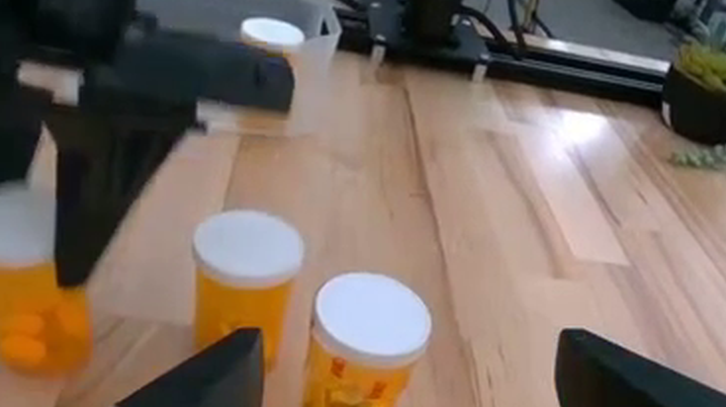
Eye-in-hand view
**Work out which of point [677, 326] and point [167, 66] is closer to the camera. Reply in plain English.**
When point [677, 326] and point [167, 66] are compared by distance to the camera, the closer is point [167, 66].

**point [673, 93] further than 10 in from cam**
yes

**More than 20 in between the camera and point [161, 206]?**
no

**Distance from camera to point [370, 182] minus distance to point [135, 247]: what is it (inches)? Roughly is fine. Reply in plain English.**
Relative to point [135, 247], point [370, 182] is further back by 4 in.

